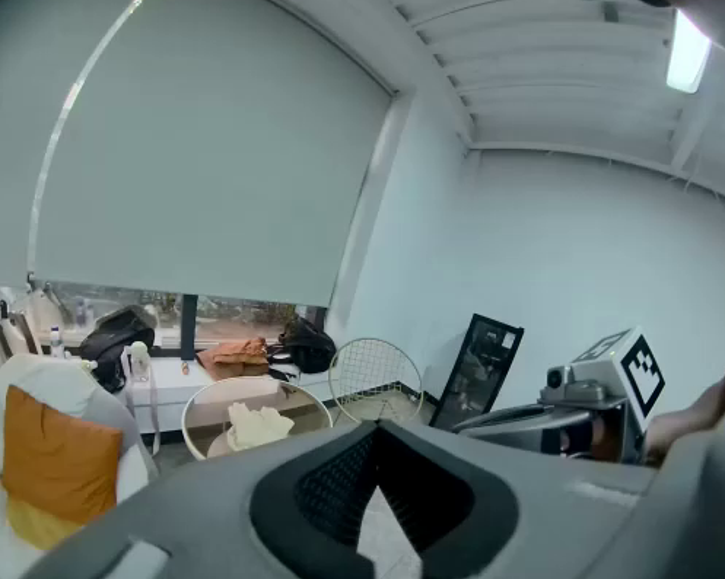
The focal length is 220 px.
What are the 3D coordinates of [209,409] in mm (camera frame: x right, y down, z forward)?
(-668, 494, 769)

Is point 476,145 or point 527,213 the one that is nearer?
point 527,213

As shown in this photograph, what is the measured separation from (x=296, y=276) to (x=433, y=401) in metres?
1.77

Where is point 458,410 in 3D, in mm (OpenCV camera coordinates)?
(736, 929, 1448)

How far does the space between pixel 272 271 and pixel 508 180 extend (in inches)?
89.39

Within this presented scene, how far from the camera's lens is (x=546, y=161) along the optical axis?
1588mm

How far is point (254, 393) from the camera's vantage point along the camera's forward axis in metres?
0.99

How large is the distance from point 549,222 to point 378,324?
1.78 m

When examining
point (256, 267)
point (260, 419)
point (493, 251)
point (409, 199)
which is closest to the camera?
point (260, 419)

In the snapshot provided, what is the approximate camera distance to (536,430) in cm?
10.5

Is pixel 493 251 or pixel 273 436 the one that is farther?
pixel 493 251

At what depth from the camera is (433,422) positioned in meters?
1.55

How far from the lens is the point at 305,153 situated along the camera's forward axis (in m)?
1.24

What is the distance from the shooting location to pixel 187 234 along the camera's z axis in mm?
933

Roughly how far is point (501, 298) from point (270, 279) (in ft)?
6.12

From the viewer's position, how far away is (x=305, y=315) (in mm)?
1811

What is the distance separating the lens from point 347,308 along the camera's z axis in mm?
1532

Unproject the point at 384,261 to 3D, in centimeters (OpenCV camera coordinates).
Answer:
(15.9, -20.7, 162.3)

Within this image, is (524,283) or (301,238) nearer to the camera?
(301,238)

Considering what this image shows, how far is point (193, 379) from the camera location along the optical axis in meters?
0.93

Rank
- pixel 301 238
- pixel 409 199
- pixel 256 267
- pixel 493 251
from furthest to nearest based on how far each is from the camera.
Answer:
1. pixel 493 251
2. pixel 409 199
3. pixel 301 238
4. pixel 256 267

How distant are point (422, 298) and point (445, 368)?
743 mm

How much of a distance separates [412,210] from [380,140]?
61.0 cm
